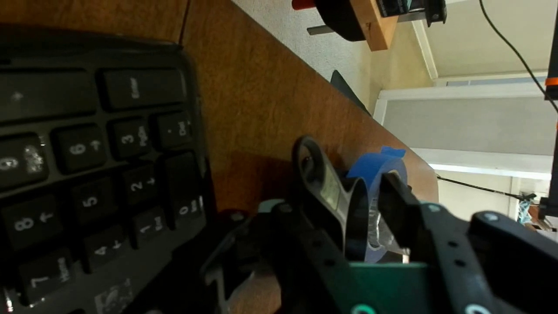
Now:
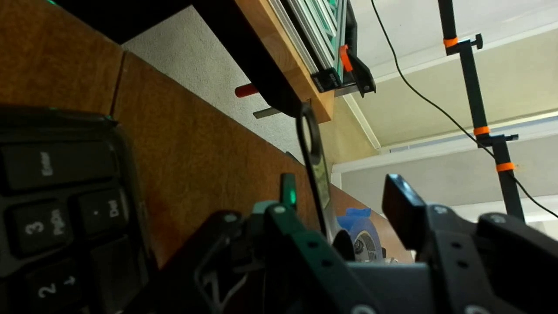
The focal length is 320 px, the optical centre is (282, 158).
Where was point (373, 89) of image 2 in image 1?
[442, 18]
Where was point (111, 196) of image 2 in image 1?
[180, 118]
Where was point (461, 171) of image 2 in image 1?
[521, 118]
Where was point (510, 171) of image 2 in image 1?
out of view
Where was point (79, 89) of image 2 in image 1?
[155, 14]
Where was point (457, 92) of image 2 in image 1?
[547, 25]
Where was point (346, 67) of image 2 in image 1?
out of view
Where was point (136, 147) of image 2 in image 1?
[200, 71]
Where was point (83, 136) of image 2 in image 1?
[161, 64]
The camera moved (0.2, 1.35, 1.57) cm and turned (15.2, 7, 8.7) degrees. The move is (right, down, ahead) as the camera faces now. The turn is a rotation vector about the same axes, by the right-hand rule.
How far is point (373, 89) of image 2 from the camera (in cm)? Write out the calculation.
Same point in image 1: (442, 18)
Lens distortion: small
Without the rotation = (442, 18) rotated by (-15.2, -7, -8.7) degrees = (372, 98)
Disparity in y = 98 - 89 = 9 px, too small to triangulate
Depth ≈ 56.4 cm
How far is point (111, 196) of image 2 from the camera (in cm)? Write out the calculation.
Same point in image 1: (180, 118)
Lens distortion: small
Without the rotation = (180, 118) rotated by (-15.2, -7, -8.7) degrees = (135, 223)
Disparity in y = 223 - 196 = 27 px
Pixels from centre = 223 - 158 = 65 px
Depth = (focal length * move down - pixels from centre * move ahead) / disparity = (320 * 1.35 - 65 * 1.57) / 27 = (432 - 102.05) / 27 = 329.95 / 27 = 12.2 cm
